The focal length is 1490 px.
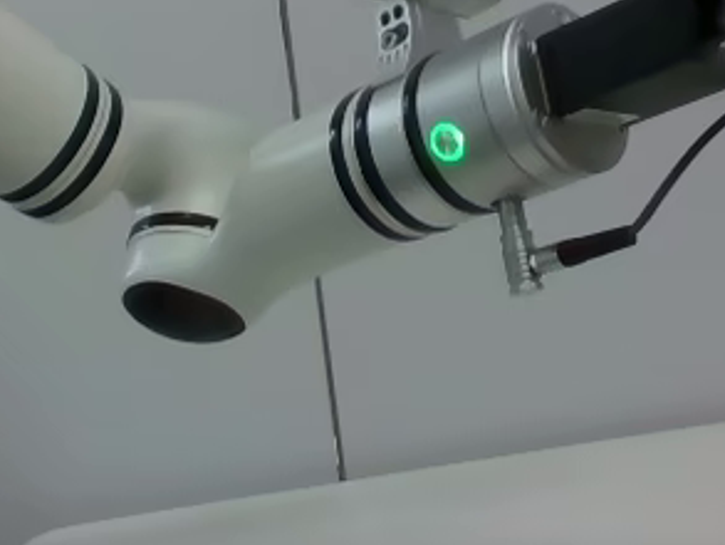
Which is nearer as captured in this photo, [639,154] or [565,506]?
[565,506]

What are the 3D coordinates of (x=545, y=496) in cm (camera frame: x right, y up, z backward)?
(9.7, -11.9, -81.0)

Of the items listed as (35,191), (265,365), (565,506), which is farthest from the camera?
(265,365)

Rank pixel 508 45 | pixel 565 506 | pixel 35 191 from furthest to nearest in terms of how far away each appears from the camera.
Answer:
pixel 565 506 → pixel 35 191 → pixel 508 45

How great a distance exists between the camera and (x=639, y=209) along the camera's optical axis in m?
0.92

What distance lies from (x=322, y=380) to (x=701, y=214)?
0.827 feet

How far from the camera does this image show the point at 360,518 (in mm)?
802

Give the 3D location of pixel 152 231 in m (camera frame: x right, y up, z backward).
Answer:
(-0.083, 0.016, -0.585)

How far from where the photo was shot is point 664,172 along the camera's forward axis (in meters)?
0.92

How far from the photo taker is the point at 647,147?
91.1 centimetres

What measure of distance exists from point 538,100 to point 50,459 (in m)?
0.47

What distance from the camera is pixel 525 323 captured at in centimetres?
90.8

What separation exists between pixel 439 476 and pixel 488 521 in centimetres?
8.9

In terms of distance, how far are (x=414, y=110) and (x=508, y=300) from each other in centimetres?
41.0

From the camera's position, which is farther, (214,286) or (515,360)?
(515,360)

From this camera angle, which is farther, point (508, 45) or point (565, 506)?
point (565, 506)

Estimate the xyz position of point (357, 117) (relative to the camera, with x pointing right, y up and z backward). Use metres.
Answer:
(-0.002, 0.055, -0.527)

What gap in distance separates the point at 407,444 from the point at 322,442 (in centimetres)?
5.1

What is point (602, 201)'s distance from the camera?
910 millimetres

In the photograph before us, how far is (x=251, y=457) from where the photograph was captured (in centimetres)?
87.9

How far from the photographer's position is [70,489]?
86.0 centimetres

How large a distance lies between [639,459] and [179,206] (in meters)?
0.38

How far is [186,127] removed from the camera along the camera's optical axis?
587 mm
